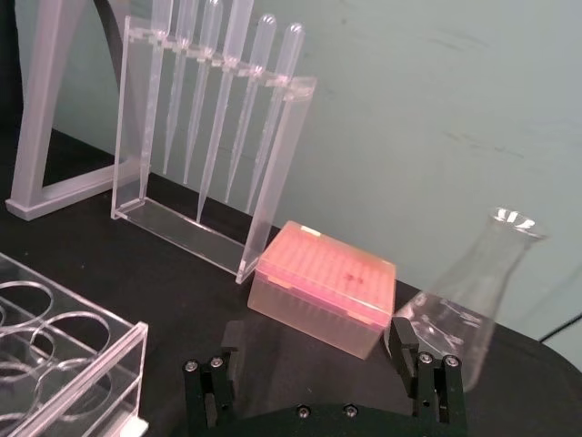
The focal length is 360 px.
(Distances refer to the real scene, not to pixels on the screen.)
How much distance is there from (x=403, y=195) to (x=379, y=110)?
171 mm

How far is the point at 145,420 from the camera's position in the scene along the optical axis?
0.208 metres

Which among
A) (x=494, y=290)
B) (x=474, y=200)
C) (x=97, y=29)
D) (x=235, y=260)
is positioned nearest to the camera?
(x=494, y=290)

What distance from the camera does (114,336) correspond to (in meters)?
0.168

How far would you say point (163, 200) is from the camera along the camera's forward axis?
1.350ft

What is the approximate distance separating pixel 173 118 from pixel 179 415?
0.234m

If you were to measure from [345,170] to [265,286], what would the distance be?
1.523ft

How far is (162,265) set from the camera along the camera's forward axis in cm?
32.1

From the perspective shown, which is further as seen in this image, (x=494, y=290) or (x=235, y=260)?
(x=235, y=260)

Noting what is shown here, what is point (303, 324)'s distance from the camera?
29.8 centimetres

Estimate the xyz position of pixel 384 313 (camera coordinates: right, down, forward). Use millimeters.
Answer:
(72, 72, 274)

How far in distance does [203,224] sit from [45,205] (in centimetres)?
15.0

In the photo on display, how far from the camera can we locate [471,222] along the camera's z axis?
2.255ft

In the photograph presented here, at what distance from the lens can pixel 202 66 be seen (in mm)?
287

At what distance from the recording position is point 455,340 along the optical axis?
26.9cm

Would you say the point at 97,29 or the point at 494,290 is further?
the point at 97,29

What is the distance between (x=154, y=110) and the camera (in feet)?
1.053

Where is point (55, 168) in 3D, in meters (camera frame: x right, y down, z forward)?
(-0.274, -0.059, 0.413)

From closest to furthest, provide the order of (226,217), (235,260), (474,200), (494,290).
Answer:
(494,290)
(235,260)
(226,217)
(474,200)

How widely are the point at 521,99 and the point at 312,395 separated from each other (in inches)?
22.81

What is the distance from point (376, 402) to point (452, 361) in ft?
0.493

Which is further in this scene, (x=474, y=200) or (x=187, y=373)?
(x=474, y=200)

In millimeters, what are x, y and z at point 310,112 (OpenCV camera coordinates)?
(38, -202, 677)
